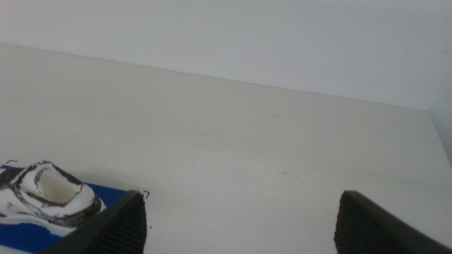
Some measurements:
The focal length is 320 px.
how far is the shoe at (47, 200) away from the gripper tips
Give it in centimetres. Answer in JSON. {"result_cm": 27.5}
